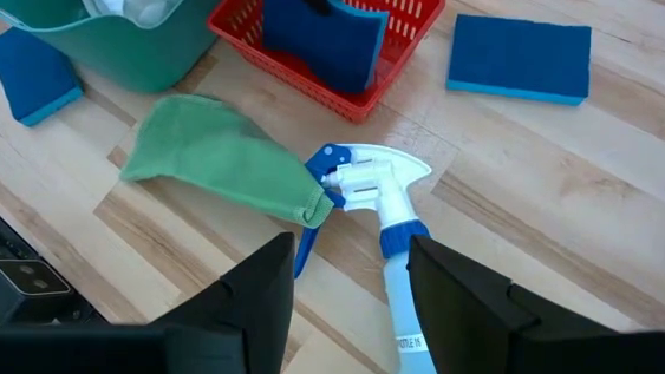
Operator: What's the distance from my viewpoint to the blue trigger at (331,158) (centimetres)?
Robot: Roughly 27.5 centimetres.
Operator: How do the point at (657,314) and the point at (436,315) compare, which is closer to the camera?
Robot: The point at (436,315), by the look of it.
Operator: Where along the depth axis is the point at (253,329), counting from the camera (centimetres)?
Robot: 6.4 centimetres, roughly.
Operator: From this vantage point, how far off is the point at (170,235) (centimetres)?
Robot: Roughly 31.4 centimetres.
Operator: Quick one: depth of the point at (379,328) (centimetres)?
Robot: About 28.2 centimetres.
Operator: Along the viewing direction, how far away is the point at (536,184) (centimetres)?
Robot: The point at (536,184) sits about 30.0 centimetres away.
